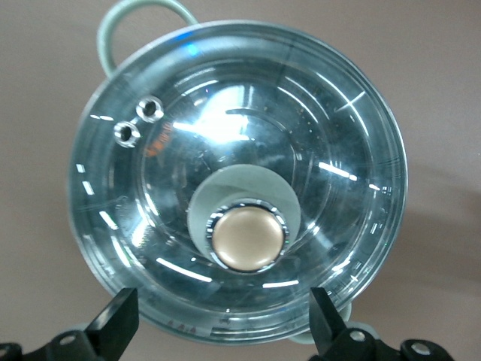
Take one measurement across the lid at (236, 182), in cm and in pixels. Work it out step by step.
Physical span ≈ 24.3 cm
Edges: (72, 155), (403, 210)
Span in the image = √((403 - 72)² + (210 - 155)²) = 336 px
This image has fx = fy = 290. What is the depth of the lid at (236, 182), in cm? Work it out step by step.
Distance = focal length · physical span / span in the image = 290 · 24.3 / 336 = 21.0 cm
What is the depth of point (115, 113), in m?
0.197
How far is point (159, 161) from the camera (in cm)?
23.2
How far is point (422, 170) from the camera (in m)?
0.359
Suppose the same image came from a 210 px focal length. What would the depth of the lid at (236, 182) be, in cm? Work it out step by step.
Distance = focal length · physical span / span in the image = 210 · 24.3 / 336 = 15.2 cm
